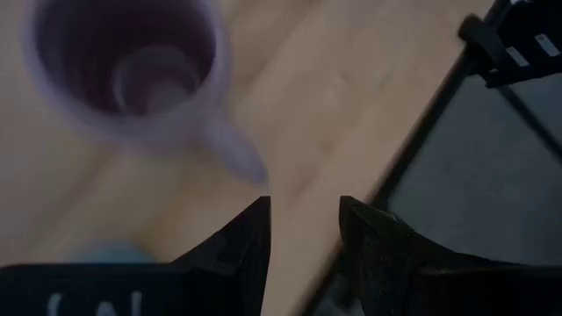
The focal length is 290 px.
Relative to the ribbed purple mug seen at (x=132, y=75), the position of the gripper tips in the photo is lower.
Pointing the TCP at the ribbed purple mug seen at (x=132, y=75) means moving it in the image up.
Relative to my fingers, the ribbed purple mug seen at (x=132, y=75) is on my left.
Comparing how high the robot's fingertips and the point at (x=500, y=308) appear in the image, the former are higher.
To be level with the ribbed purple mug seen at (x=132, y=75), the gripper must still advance 11.5 centimeters.
